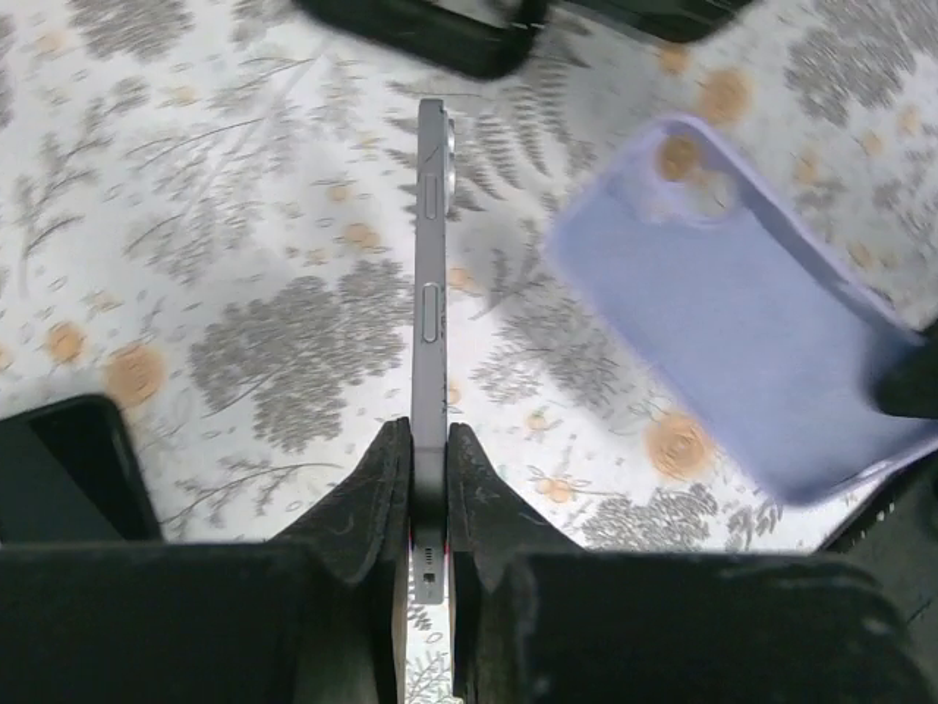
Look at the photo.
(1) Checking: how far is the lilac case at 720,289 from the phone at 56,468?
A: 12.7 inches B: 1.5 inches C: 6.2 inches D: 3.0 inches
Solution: A: 12.7 inches
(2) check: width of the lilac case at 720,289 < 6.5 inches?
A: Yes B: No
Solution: A: Yes
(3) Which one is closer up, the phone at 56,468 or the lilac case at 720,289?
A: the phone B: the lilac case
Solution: B: the lilac case
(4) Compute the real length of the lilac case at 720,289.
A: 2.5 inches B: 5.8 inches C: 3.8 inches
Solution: B: 5.8 inches
